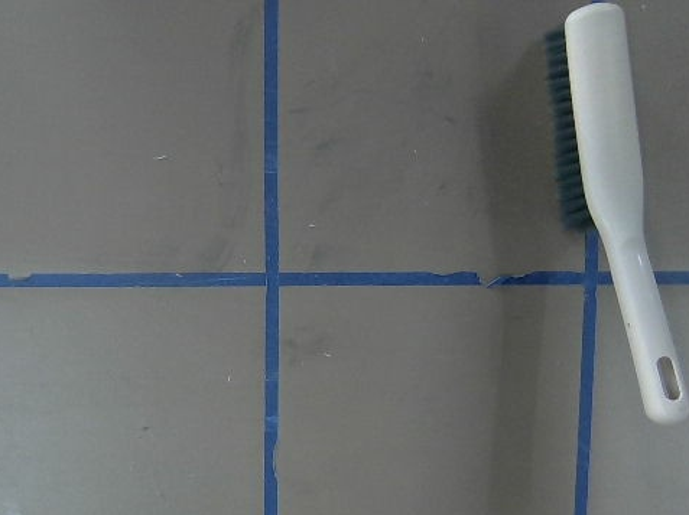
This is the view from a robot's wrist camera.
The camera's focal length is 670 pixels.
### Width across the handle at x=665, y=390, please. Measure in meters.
0.024 meters.

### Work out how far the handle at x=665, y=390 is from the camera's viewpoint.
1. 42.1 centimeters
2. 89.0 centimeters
1. 42.1 centimeters

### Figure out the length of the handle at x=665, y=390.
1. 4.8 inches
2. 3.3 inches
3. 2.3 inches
1. 4.8 inches

